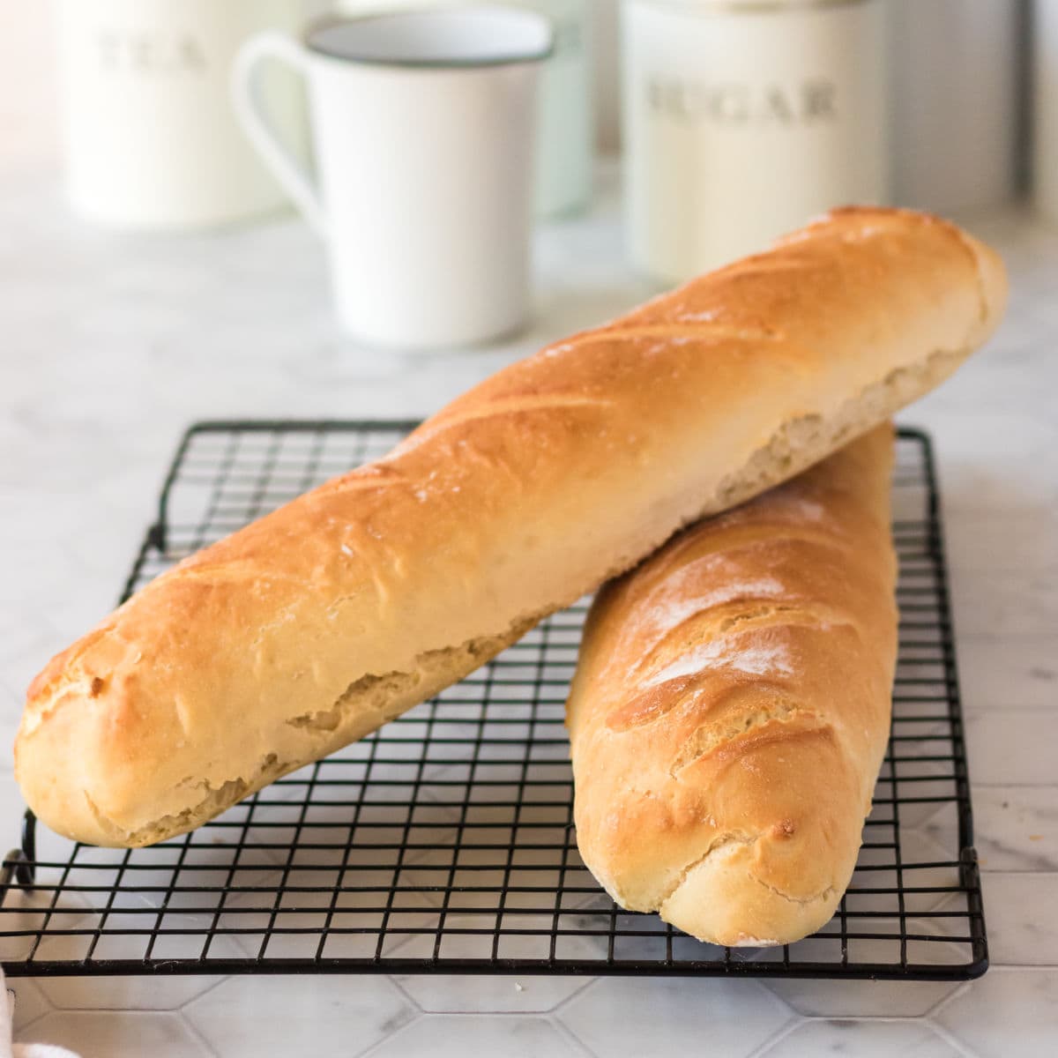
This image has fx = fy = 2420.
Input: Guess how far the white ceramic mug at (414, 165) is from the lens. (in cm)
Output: Around 85.6 centimeters.
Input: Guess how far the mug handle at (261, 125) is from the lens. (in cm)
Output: Around 90.1 centimeters.
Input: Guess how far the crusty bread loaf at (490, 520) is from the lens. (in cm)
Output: Around 65.1 centimeters.
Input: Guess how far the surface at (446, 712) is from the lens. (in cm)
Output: Around 69.9 centimeters.
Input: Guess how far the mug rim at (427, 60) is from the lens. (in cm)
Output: Around 83.7 centimeters.
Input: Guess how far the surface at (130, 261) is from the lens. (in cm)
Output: Around 100.8 centimeters.
